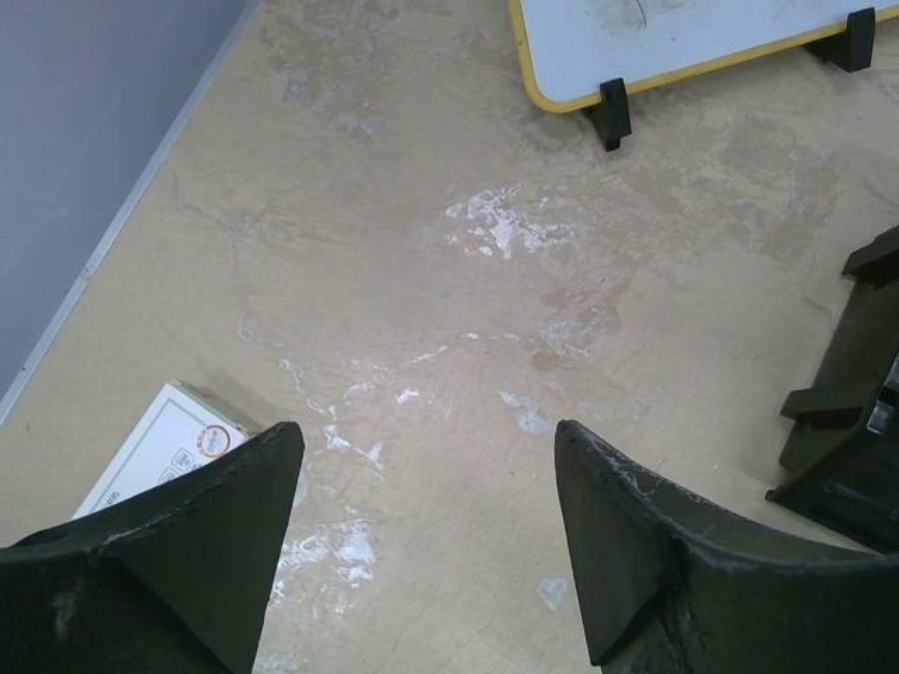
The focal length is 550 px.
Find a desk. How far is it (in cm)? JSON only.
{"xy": [422, 280], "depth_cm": 33.0}
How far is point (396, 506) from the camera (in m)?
0.308
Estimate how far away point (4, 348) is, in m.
0.348
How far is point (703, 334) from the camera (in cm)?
31.3
